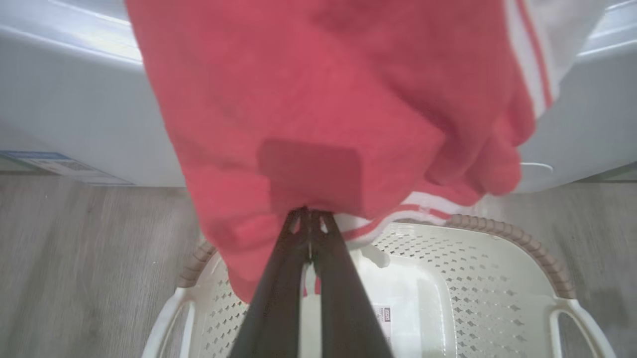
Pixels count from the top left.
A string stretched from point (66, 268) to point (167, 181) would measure 23 centimetres.
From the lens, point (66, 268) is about 33 centimetres away.
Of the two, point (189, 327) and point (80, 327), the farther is point (80, 327).
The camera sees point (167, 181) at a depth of 28 centimetres.
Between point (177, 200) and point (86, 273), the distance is 16 centimetres.
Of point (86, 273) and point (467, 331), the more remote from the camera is point (86, 273).
